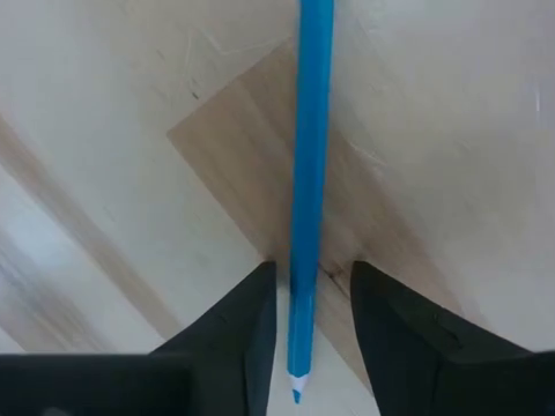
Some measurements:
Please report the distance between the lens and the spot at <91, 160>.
8.1cm or so.
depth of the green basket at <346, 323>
I don't see the green basket anywhere in the frame.
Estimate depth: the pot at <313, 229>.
I can't see the pot here.
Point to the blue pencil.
<308, 173>
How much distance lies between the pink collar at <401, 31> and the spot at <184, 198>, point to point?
I can't spot any pink collar.
